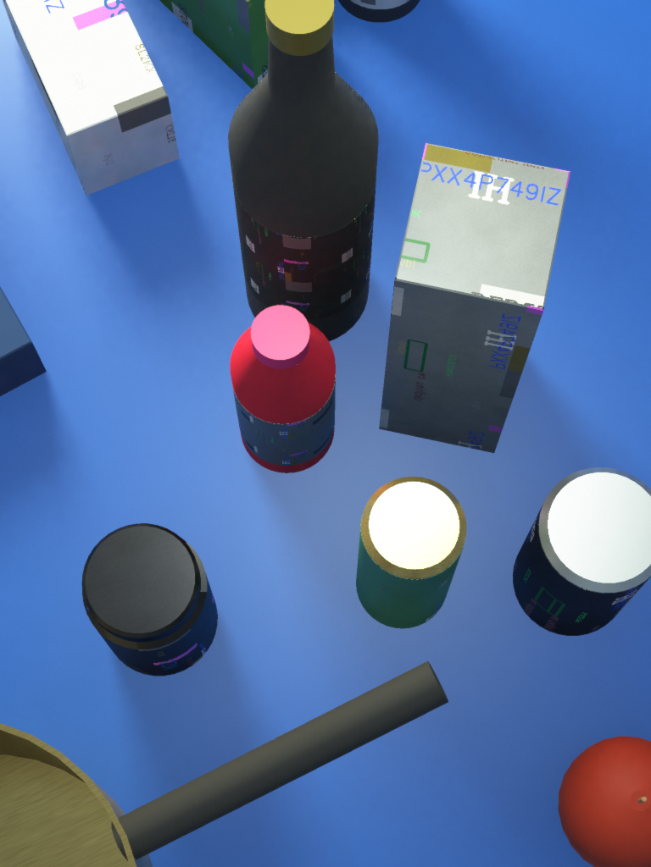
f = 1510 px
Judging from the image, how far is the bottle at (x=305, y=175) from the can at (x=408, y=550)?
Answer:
0.191 metres
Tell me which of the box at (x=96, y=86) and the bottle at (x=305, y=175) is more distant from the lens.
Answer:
The box, I'd say.
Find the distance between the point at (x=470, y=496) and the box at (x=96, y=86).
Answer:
Just about 0.329 metres.
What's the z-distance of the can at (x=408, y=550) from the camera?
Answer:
0.747 metres.
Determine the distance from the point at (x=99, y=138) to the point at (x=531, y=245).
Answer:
Estimated: 0.316 metres.
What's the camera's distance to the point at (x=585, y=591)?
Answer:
It's about 0.761 metres away.
